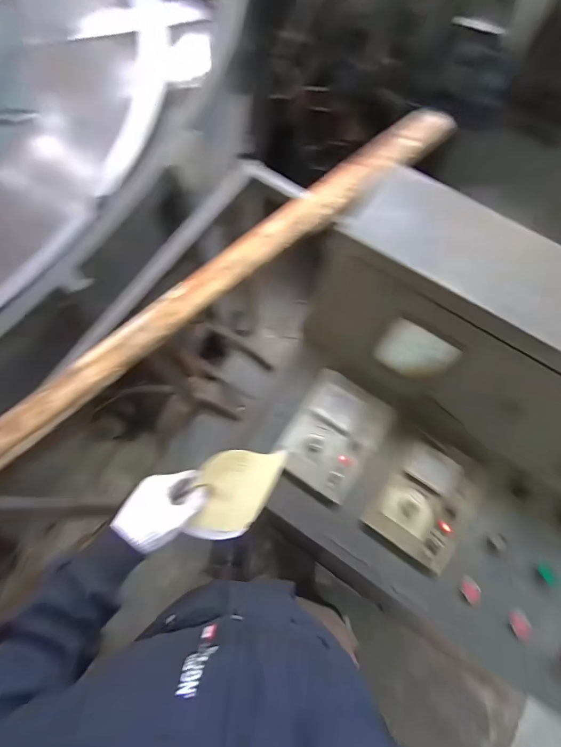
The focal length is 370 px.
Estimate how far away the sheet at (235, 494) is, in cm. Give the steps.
Edges: (183, 532), (287, 453)
Physical span ≈ 18.8 cm
Apparent span = √((287 − 183)² + (532 − 453)²) = 131 px
Depth = focal length × physical span ÷ apparent span = 370 × 18.8 ÷ 131 = 53.1 cm
